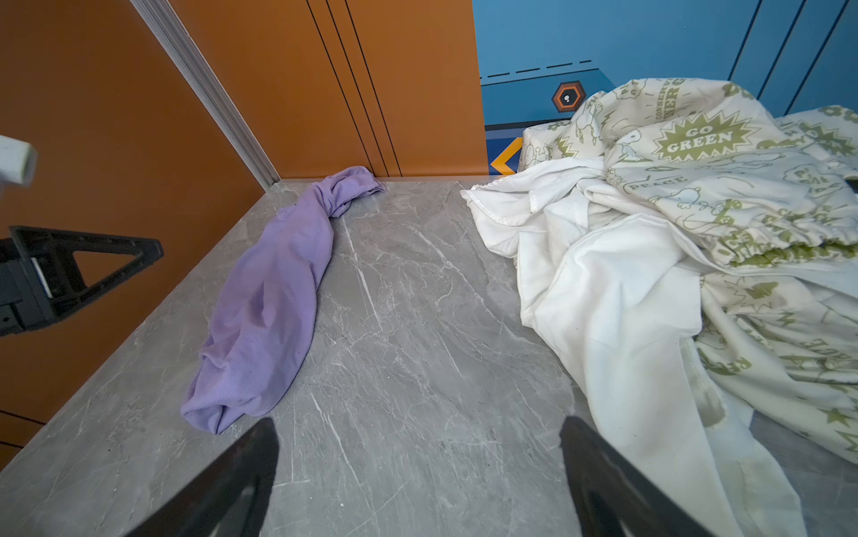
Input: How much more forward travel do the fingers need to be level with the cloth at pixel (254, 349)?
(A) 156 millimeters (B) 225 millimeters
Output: (B)
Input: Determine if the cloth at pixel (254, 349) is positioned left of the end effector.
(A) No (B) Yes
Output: (B)
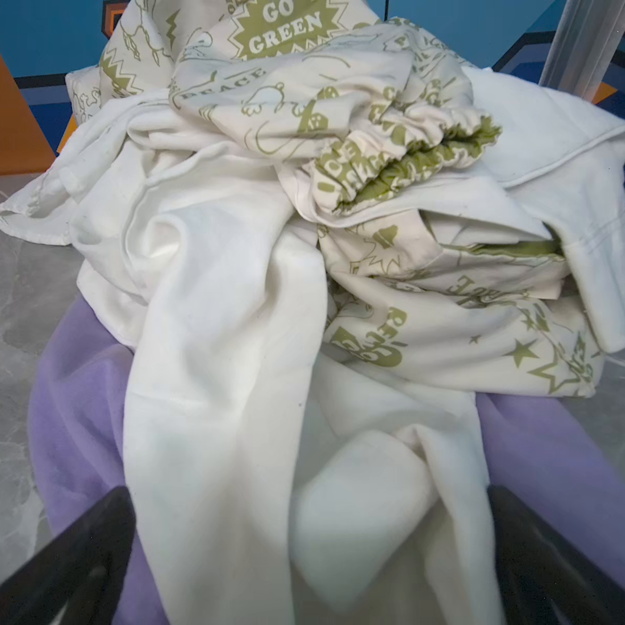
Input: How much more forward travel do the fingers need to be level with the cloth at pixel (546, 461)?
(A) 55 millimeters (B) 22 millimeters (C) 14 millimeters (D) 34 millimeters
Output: (D)
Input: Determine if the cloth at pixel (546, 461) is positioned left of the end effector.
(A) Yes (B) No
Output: (B)
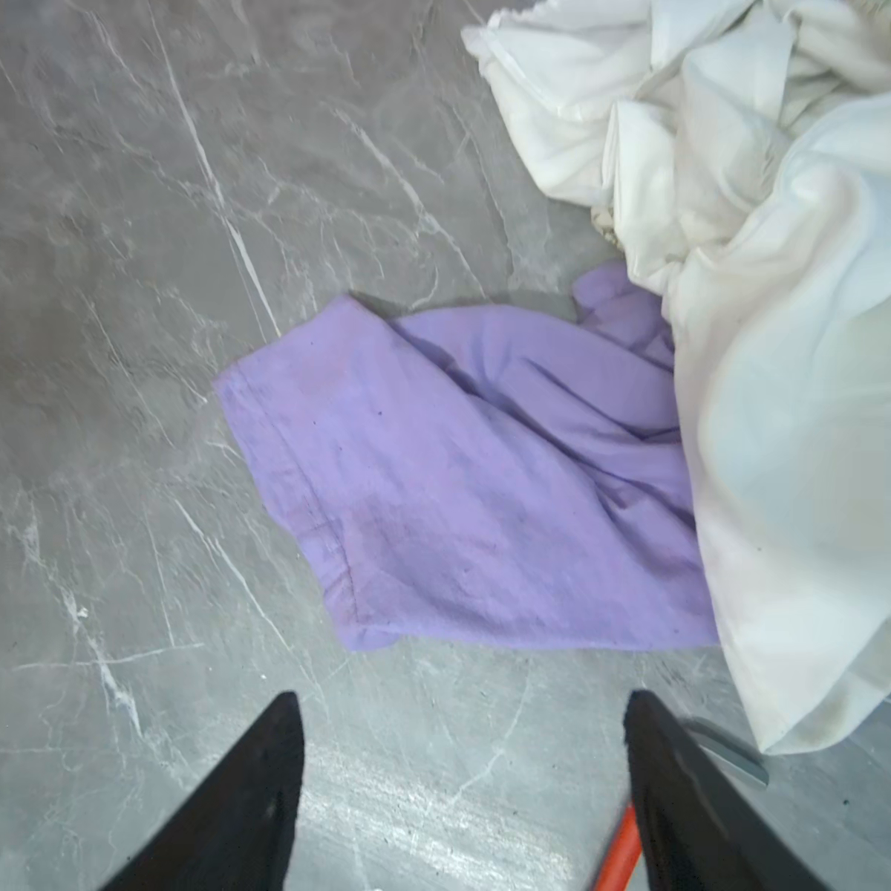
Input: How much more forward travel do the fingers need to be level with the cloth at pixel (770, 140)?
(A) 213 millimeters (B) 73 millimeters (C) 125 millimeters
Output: (A)
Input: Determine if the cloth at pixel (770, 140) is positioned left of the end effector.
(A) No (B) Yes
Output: (A)
